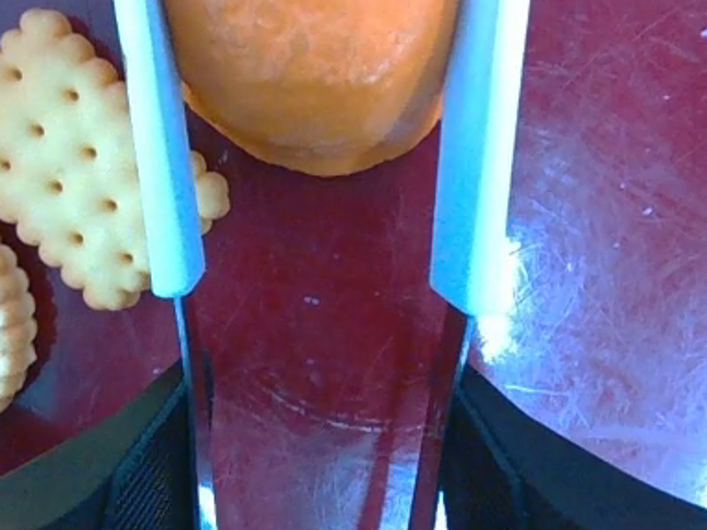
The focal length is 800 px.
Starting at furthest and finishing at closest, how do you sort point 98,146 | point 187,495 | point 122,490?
1. point 98,146
2. point 187,495
3. point 122,490

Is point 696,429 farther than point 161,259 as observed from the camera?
Yes

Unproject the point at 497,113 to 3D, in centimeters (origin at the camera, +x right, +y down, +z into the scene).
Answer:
(1.9, -2.0, 10.3)

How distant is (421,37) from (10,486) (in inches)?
2.88

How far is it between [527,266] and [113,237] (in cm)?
7.6

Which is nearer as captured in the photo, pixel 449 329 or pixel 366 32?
pixel 366 32

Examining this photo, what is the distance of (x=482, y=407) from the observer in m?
0.112

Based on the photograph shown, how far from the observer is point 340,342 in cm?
15.2

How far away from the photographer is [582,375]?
155 mm

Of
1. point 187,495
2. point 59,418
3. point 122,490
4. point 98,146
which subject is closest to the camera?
point 122,490

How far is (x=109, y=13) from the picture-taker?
0.453 ft

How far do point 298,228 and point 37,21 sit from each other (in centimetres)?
5.7

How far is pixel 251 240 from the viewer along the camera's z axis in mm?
148

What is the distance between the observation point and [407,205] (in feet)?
0.482

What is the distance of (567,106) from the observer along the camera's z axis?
14.4cm

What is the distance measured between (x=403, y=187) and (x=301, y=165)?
0.098 ft

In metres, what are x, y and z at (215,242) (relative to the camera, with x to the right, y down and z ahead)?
(-0.026, -0.004, 0.147)

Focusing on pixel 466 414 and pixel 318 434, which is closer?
pixel 466 414

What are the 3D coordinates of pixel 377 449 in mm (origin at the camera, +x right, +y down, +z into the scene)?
(5, 36, 157)

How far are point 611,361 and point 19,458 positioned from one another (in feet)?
0.388

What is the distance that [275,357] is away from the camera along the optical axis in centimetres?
15.3

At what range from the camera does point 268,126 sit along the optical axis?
109 millimetres

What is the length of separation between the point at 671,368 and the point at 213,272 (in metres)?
0.090
